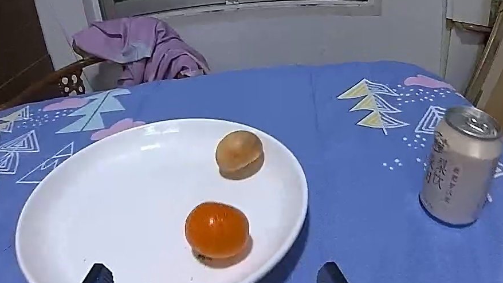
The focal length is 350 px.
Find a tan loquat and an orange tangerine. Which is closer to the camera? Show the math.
Tan loquat: at (239, 152), depth ≈ 32.4 cm
Orange tangerine: at (217, 232), depth ≈ 23.7 cm
Depths: 23.7 < 32.4
Closer to the camera: orange tangerine
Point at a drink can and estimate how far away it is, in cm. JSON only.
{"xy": [460, 171], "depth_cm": 23.0}
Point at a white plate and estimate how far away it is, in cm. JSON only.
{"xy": [99, 211], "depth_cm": 33.2}
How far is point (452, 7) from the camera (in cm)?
104.1
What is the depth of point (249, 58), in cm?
133.6
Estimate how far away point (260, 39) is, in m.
1.29
